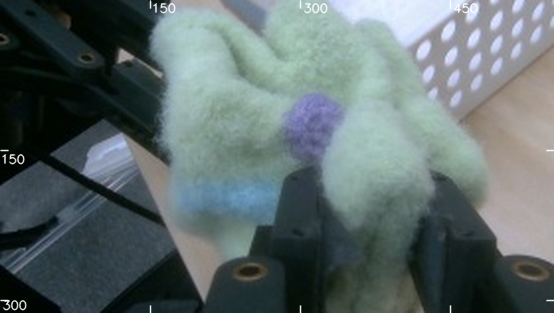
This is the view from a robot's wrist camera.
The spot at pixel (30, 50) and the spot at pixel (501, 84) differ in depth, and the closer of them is the spot at pixel (30, 50).
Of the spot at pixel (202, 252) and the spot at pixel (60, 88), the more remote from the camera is the spot at pixel (202, 252).
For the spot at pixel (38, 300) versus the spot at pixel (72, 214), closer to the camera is the spot at pixel (38, 300).
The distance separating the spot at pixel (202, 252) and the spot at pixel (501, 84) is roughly 20.5 centimetres.
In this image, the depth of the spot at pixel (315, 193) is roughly 8.6 centimetres.
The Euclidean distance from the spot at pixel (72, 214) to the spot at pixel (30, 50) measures 142.6 centimetres.
